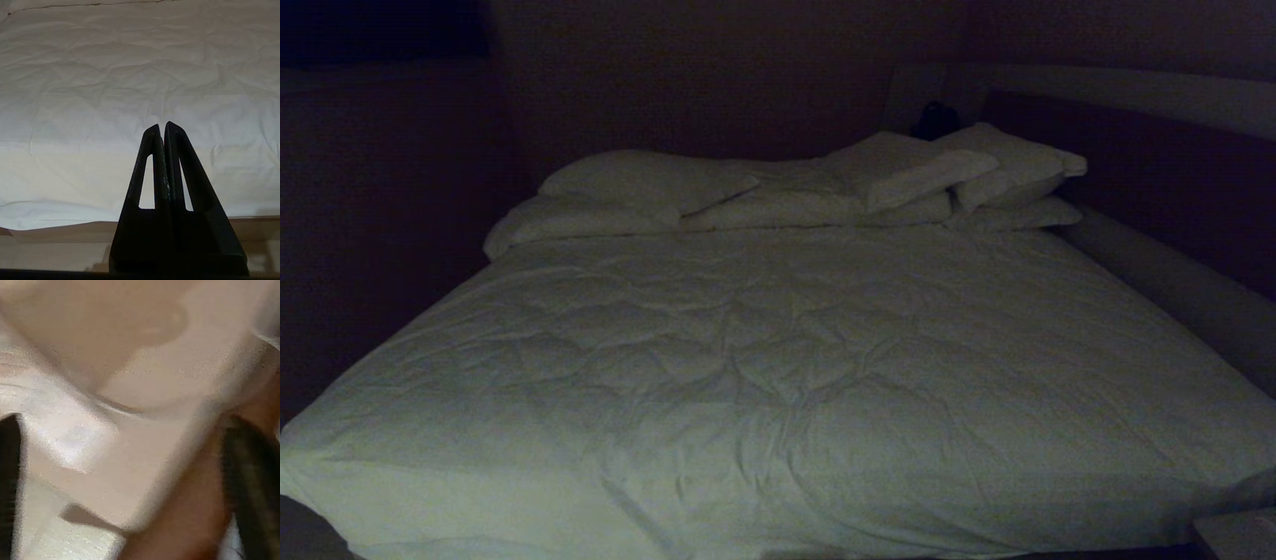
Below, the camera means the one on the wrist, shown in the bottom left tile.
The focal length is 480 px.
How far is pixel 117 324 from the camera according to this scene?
42.0 cm

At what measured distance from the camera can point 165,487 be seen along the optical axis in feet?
1.42

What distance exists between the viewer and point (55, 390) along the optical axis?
1.360 ft

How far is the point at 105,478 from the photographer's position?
0.42m

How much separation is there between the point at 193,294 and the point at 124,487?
0.18 meters

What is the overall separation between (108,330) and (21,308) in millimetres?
80

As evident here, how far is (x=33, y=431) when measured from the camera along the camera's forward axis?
41.0 centimetres

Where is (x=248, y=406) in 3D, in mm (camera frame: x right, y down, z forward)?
(95, -11, 438)

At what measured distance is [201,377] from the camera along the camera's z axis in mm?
428

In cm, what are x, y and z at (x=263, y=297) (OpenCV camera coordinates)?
(10.5, -10.6, 43.2)

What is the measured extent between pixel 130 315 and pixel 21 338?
0.10 metres

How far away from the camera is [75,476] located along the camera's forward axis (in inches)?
16.34

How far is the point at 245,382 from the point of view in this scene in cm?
43.7

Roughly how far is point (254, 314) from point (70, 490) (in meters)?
0.22

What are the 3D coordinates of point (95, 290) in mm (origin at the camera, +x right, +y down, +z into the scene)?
(-41, -113, 419)

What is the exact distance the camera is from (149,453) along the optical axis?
424mm
